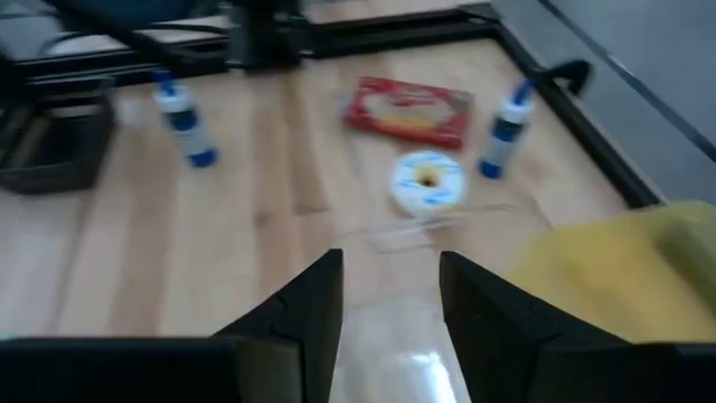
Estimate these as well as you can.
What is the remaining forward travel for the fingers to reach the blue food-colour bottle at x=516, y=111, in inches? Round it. ~11 inches
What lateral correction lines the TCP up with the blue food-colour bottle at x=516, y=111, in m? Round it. right by 0.14 meters
